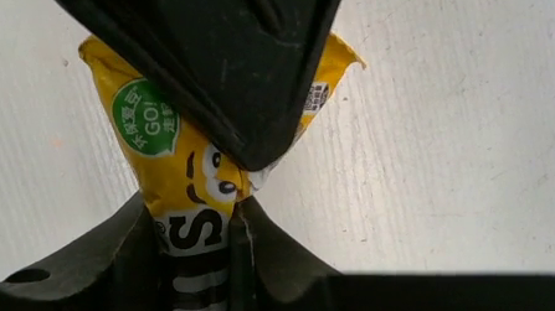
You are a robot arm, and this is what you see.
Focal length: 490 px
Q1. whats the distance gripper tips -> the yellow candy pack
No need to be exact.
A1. 38 millimetres

